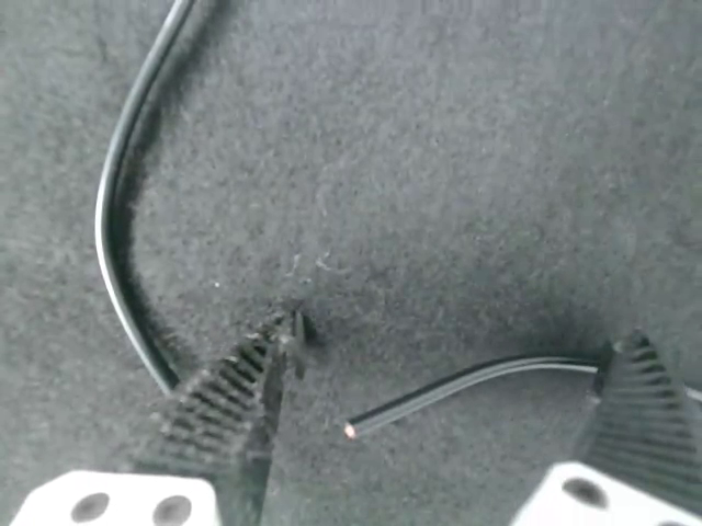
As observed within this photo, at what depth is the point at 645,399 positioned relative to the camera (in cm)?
8.9

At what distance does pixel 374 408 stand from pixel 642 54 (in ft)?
0.331

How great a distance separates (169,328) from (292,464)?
0.159ft

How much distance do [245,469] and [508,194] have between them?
0.259ft

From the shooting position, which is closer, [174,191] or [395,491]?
[174,191]

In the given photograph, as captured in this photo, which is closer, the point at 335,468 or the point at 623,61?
the point at 623,61

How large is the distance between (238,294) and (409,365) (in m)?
0.046

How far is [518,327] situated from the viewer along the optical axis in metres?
0.122

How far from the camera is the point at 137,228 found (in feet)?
0.377

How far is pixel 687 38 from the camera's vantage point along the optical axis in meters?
0.104

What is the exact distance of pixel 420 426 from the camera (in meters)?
0.129

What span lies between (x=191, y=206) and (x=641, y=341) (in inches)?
3.95

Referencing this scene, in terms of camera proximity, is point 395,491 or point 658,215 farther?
point 395,491

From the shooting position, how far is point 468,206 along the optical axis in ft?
0.373

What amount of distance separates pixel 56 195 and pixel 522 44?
0.351 feet

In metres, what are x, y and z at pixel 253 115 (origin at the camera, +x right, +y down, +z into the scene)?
(-0.020, -0.031, 0.108)

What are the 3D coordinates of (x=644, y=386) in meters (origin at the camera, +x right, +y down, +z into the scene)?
(0.055, 0.024, 0.092)

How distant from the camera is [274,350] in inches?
4.12

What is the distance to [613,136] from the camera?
0.110m

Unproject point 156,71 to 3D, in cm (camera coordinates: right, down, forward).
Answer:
(-4.0, -3.9, 10.5)

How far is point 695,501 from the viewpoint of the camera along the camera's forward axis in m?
0.070
